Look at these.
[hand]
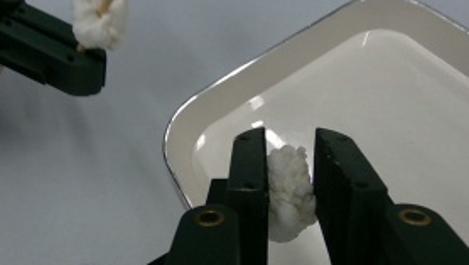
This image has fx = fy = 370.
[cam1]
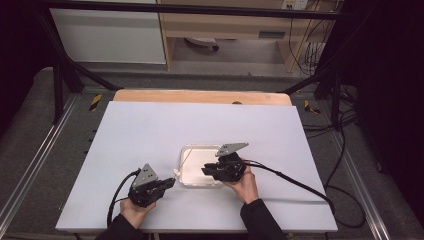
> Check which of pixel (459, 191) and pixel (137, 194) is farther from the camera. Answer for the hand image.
pixel (137, 194)
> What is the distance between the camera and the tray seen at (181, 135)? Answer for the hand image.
180mm
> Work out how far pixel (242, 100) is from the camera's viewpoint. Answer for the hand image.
192mm
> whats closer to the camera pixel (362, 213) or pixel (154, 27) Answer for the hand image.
pixel (362, 213)
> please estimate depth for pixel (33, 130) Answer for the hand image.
226mm
